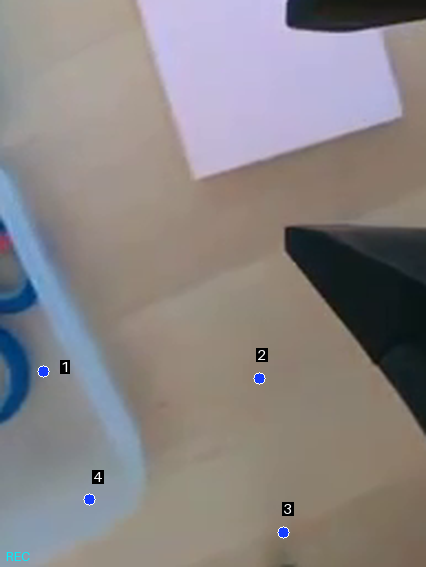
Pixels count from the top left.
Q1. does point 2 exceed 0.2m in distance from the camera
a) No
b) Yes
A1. b

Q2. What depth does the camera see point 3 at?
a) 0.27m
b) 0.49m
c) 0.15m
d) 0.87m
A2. a

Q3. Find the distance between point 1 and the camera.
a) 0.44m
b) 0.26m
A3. b

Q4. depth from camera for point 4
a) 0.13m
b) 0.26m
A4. b

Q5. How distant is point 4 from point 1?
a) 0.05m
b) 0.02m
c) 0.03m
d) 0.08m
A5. a

